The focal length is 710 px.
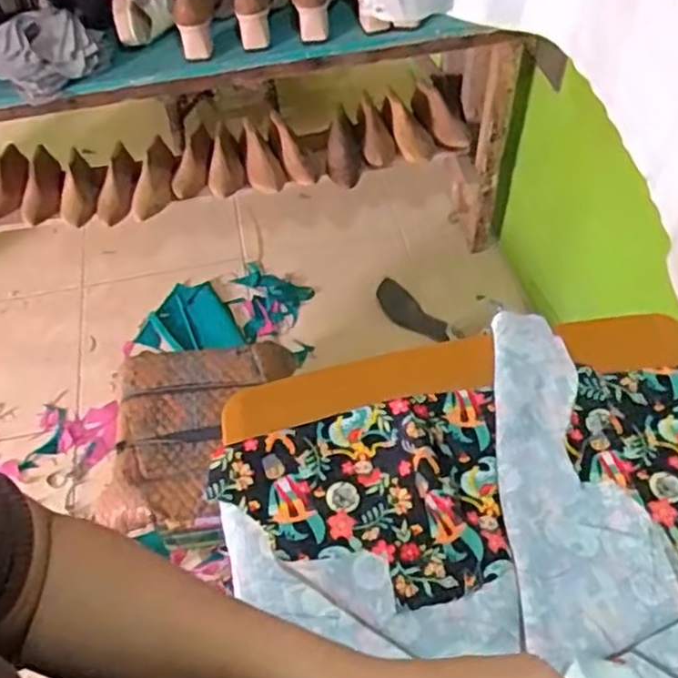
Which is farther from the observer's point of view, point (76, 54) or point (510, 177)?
point (510, 177)

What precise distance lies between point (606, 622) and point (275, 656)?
332 millimetres

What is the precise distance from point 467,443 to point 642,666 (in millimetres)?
214

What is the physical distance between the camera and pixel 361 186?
1.660 m

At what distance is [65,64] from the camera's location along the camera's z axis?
1153 mm

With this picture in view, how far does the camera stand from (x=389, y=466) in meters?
0.619

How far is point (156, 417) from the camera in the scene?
1.173 meters

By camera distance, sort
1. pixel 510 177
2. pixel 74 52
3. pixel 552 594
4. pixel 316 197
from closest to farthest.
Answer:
pixel 552 594, pixel 74 52, pixel 510 177, pixel 316 197

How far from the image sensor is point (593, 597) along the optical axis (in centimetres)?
53.5

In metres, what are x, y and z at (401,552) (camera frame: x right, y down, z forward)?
(0.051, 0.173, 0.577)

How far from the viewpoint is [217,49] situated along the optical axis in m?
1.202

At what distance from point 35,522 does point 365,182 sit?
4.650 ft

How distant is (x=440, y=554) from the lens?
22.50 inches

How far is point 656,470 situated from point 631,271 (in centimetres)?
101.5

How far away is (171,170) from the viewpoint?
156.7 cm

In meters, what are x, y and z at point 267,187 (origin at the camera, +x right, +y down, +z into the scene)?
(-0.156, -0.328, 1.534)

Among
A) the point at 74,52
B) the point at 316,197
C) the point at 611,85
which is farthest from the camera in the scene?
the point at 316,197

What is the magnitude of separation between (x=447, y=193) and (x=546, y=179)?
0.240 metres

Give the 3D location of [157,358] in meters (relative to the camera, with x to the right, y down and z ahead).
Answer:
(-0.326, 0.034, 1.271)

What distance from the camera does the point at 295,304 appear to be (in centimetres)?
162.2

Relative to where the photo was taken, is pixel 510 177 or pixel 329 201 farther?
pixel 329 201

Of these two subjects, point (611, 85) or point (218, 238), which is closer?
point (611, 85)
